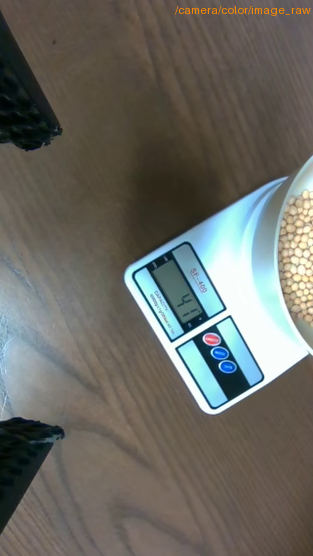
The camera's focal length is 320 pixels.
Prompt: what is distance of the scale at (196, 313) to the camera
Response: 271 mm

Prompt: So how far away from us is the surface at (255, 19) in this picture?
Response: 296 mm

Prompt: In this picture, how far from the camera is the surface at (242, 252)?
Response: 260 mm

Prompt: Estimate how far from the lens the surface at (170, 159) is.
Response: 282 mm

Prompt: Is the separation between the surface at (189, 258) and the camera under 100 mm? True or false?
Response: False

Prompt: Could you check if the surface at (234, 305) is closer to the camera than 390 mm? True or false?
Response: True

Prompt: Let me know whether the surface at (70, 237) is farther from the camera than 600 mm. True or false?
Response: False

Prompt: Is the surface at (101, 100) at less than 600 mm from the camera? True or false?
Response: True

